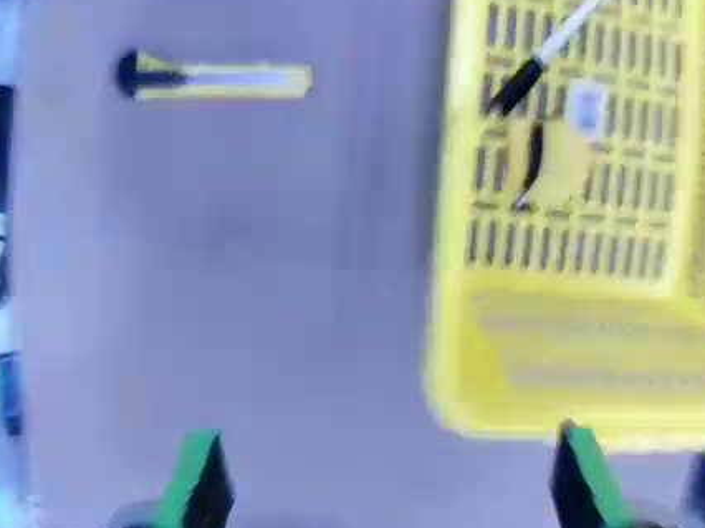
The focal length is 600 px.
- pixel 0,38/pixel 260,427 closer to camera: Pixel 260,427
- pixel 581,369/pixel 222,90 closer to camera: Pixel 581,369
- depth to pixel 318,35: 40.8cm
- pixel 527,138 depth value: 41.0cm
